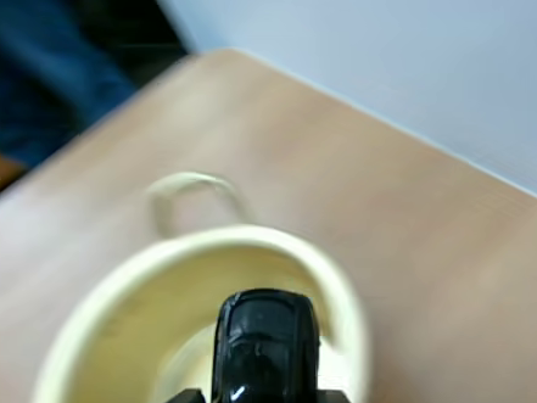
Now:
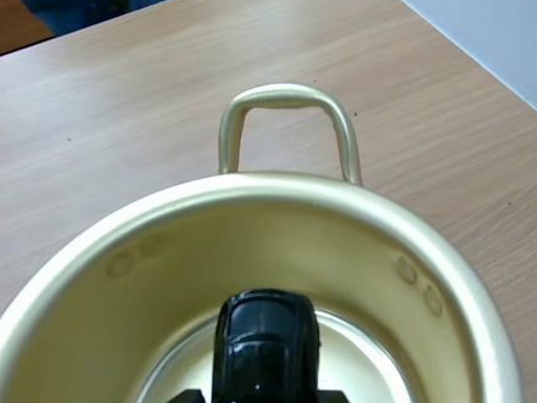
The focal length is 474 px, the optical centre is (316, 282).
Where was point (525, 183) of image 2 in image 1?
[401, 180]
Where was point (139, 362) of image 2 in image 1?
[150, 389]
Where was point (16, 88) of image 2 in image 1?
[11, 224]
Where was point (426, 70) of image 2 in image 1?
[314, 116]
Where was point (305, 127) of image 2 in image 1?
[233, 188]
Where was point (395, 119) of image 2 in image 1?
[298, 162]
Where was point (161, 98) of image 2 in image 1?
[122, 198]
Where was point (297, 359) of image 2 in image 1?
on the gripper
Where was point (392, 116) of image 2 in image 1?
[296, 159]
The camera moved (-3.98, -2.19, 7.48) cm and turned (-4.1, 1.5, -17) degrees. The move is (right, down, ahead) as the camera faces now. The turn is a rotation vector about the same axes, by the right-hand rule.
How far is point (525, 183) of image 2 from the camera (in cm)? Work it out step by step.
Match in image 1: (401, 180)
Lens distortion: small
Without the rotation = (401, 180) rotated by (4.1, -1.5, 17) degrees = (421, 173)
Disparity in x = 421 - 525 = -104 px
Pixels from centre = 421 - 316 = 105 px
Depth = (focal length * move right - pixels from centre * move ahead) / disparity = (474 * (-3.98) - 105 * 7.48) / (-104) = (-1886.52 - 785.4) / (-104) = -2671.92 / (-104) = 25.7 cm
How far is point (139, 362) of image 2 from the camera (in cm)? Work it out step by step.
Match in image 1: (150, 389)
Lens distortion: small
Without the rotation = (150, 389) rotated by (4.1, -1.5, 17) degrees = (119, 301)
Disparity in y = 301 - 362 = -61 px
Pixels from centre = 301 - 282 = 19 px
Depth = (focal length * move down - pixels from centre * move ahead) / disparity = (474 * (-2.19) - 19 * 7.48) / (-61) = (-1038.06 - 142.12) / (-61) = -1180.18 / (-61) = 19.3 cm
